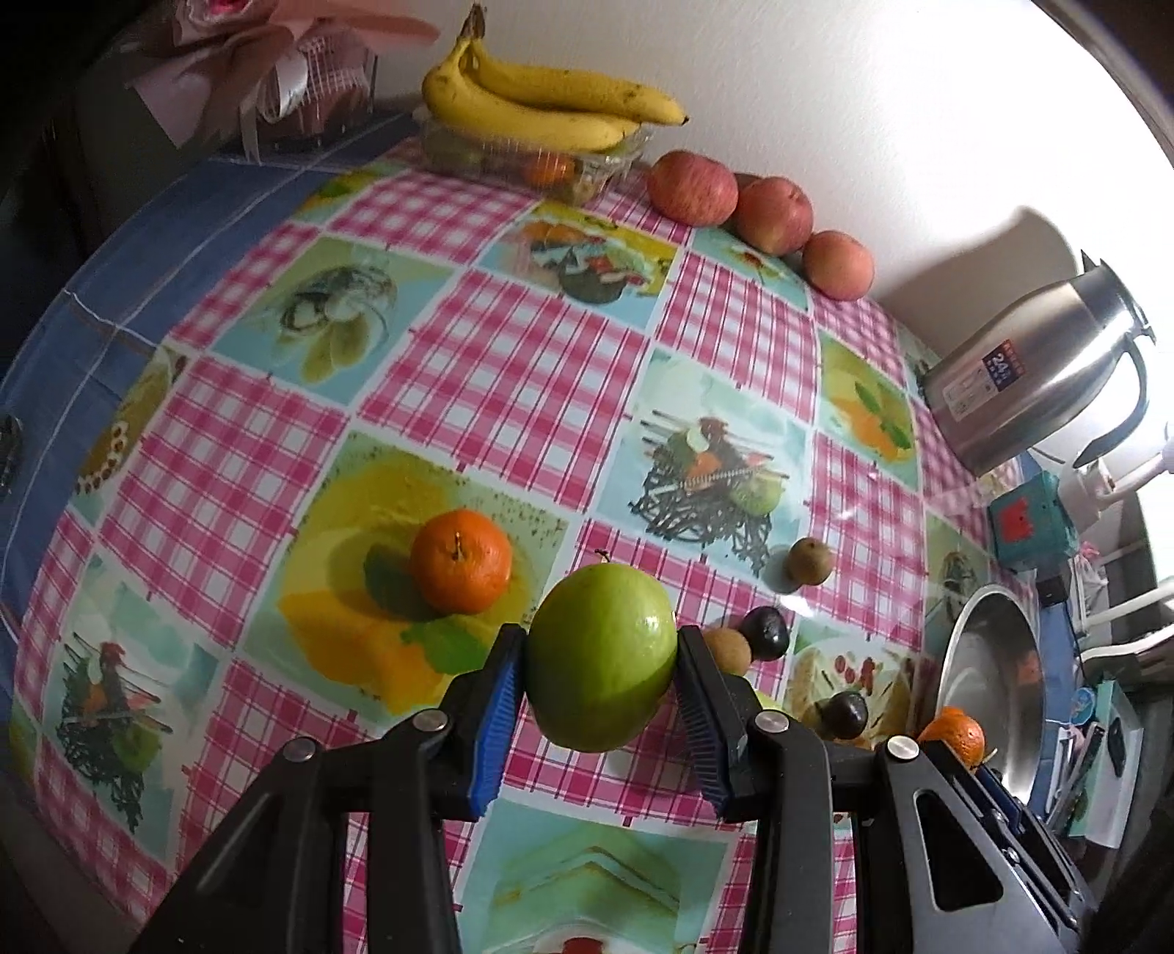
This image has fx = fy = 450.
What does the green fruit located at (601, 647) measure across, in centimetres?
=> 3.5 cm.
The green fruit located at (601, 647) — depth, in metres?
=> 0.096 m.
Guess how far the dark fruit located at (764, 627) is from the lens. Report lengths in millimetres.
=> 184 mm.
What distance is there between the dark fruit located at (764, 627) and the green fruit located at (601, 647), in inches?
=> 4.6 in.
